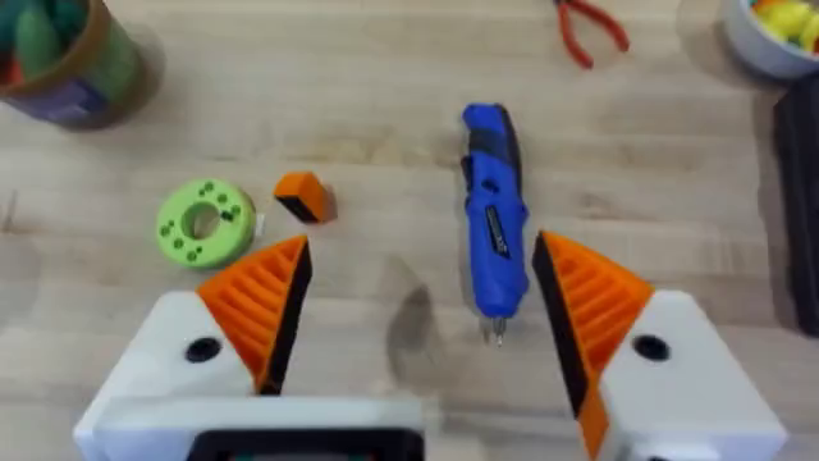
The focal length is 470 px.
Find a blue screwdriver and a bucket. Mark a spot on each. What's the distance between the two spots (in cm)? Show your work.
Blue screwdriver: at (490, 164), depth ≈ 42.4 cm
Bucket: at (78, 95), depth ≈ 43.9 cm
Gap across the image ≈ 39.0 cm
Depth gap = 43.9 − 42.4 = 1.5 cm
Straight-line distance = √(gap across the image² + depth gap²) = √(39.0² + 1.5²) = 39.0 cm
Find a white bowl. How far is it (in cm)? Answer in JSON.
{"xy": [781, 59], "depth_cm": 42.6}
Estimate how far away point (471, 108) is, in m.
0.449
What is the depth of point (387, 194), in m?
0.460
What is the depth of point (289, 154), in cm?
47.6
